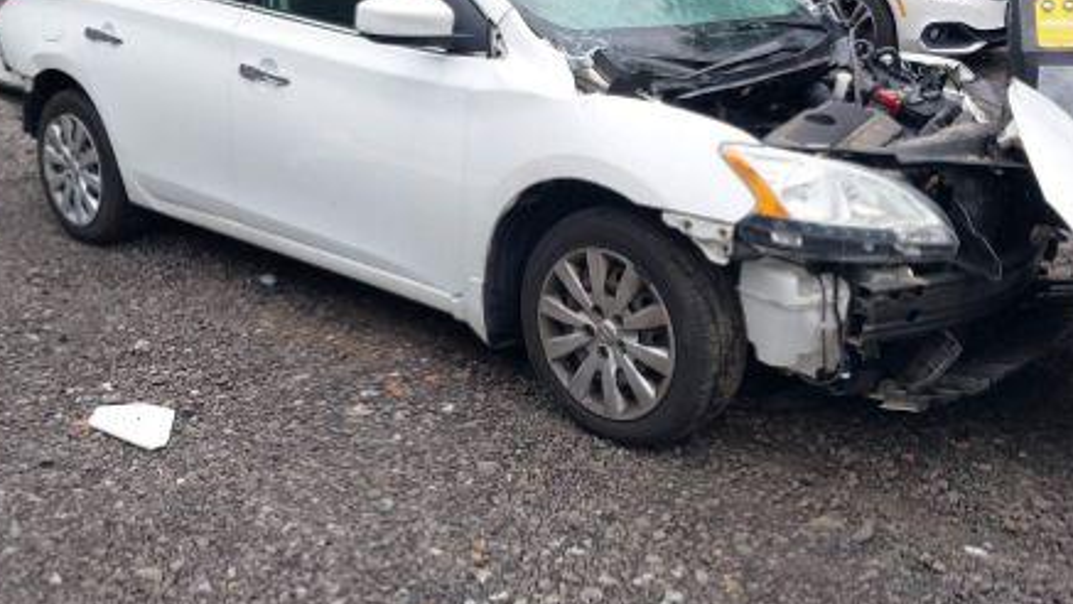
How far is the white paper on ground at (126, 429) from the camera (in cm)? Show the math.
Endpoints: (88, 415), (171, 436)
Real size ≈ 26.9 cm
Apparent size = √((171 − 88)² + (436 − 415)²) = 86 px
Focal length ≈ 1360 px
Depth = focal length × real size / apparent size = 1360 × 26.9 / 86 = 425.4 cm
